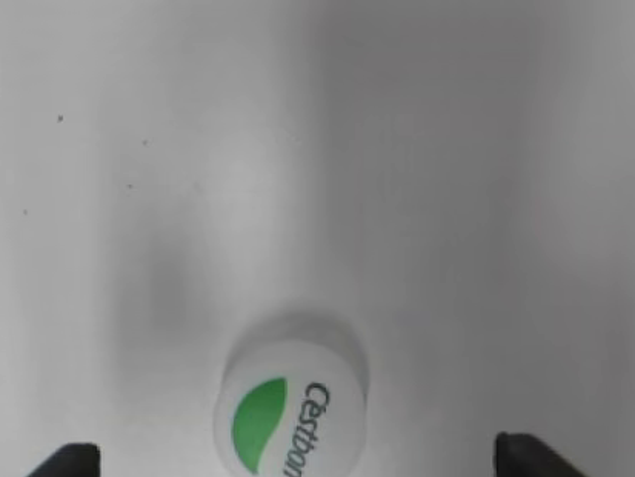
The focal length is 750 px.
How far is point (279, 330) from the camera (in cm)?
15.7
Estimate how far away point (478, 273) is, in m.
0.15
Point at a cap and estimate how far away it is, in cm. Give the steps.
Pixel: (288, 419)
Endpoints: (216, 408), (365, 413)
Apparent span = √((365 − 216)² + (413 − 408)²) = 149 px
True span ≈ 3.0 cm
Distance from the camera = focal length × true span / apparent span = 750 × 3.0 / 149 = 15.1 cm
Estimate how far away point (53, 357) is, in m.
0.16
